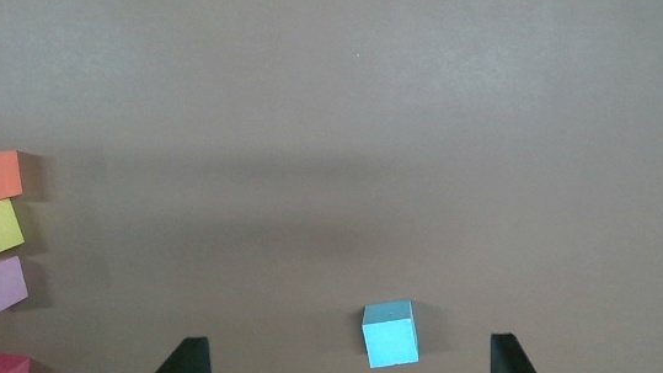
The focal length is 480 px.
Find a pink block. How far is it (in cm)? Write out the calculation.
Position in the image: (6, 288)
Endpoints: (7, 259), (7, 308)
Apparent size = 308 - 259 = 49 px
Real size ~ 6.6 cm
Depth = focal length * real size / apparent size = 480 * 6.6 / 49 = 64.7 cm
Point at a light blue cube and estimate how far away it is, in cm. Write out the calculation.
Position in the image: (389, 323)
Endpoints: (385, 303), (394, 364)
Apparent size = sqrt((394 - 385)**2 + (364 - 303)**2) = 62 px
Real size ~ 7.5 cm
Depth = focal length * real size / apparent size = 480 * 7.5 / 62 = 58.1 cm
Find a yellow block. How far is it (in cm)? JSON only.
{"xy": [4, 234], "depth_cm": 62.5}
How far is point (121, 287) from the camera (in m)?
0.648
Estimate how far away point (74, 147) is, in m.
0.623
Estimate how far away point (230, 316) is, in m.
0.648
